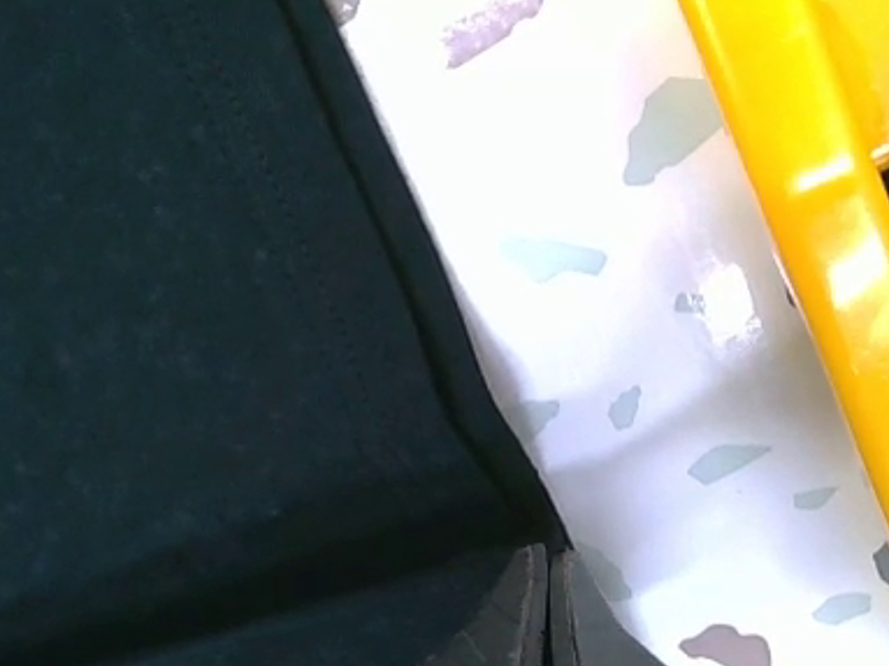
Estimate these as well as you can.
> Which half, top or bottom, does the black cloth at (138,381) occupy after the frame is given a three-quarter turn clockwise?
Bottom.
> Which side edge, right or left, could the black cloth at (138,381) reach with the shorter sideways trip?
Left.
